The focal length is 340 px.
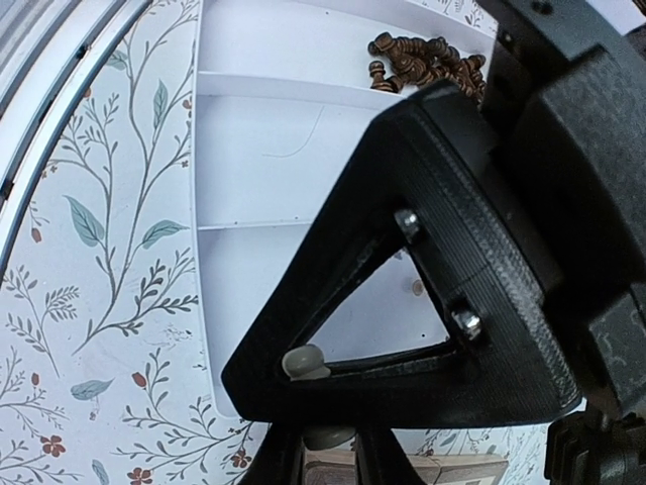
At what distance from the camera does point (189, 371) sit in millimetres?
188

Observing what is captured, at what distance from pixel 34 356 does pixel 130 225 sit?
103 mm

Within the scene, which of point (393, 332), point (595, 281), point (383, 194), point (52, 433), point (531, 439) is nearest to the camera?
point (595, 281)

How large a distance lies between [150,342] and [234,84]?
0.15m

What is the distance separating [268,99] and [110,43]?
10.9 centimetres

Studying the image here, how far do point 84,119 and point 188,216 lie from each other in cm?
8.7

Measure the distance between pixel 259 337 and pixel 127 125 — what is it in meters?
0.16

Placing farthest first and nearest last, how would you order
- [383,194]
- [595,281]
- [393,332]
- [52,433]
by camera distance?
[393,332] > [52,433] > [383,194] > [595,281]

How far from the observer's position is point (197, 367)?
0.624ft

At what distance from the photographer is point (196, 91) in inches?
6.75

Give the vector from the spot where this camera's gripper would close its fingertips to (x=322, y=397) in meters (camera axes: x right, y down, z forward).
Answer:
(-0.002, -0.018, -0.023)

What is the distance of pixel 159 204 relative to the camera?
179mm

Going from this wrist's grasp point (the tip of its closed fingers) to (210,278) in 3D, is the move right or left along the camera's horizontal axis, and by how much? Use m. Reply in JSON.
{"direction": "left", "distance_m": 0.067}

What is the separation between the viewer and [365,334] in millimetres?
238

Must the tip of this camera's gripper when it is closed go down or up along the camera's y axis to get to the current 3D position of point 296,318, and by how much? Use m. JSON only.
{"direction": "up", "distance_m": 0.035}

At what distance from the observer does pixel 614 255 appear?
0.03m

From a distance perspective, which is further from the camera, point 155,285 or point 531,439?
point 531,439

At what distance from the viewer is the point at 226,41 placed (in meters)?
0.19

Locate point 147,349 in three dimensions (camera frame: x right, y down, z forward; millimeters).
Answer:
(-104, 64, 177)

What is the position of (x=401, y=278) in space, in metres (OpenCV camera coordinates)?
(0.057, 0.028, 0.249)

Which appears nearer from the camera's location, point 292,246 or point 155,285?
point 155,285

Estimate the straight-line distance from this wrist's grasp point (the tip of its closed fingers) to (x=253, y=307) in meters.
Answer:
0.12

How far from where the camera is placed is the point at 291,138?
208 millimetres

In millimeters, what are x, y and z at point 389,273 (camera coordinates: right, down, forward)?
(47, 24, 244)

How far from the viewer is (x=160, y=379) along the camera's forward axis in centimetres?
18.1

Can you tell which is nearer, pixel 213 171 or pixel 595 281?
pixel 595 281
